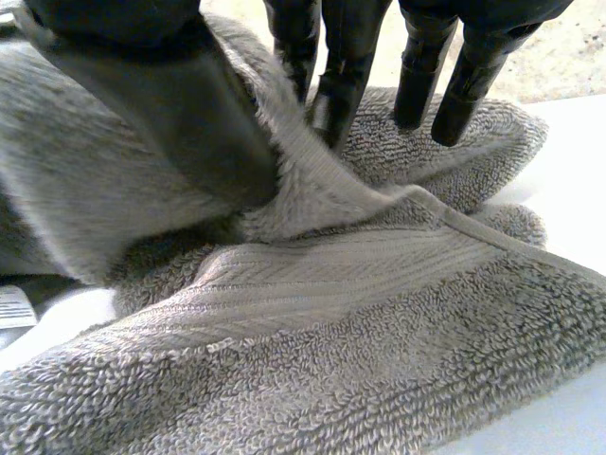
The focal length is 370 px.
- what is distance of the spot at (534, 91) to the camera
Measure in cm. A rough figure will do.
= 57
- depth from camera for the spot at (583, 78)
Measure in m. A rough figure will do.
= 0.53
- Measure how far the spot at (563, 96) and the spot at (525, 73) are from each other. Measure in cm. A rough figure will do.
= 6
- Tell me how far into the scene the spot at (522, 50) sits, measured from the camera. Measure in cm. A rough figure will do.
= 56
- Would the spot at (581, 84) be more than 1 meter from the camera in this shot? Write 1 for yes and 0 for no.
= 0
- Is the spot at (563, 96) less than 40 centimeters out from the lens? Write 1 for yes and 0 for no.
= 0
